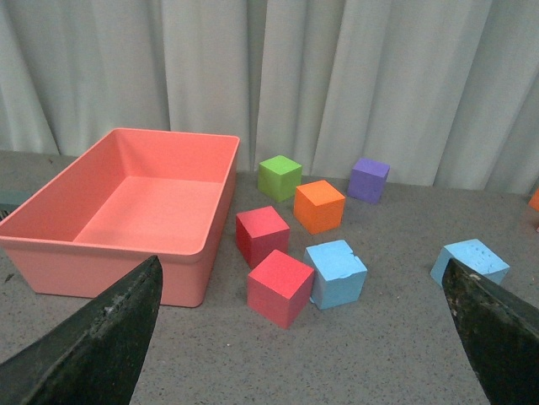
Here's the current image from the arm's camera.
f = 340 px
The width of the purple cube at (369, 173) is 6.5 centimeters.
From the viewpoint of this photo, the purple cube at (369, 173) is 62.8 centimeters away.
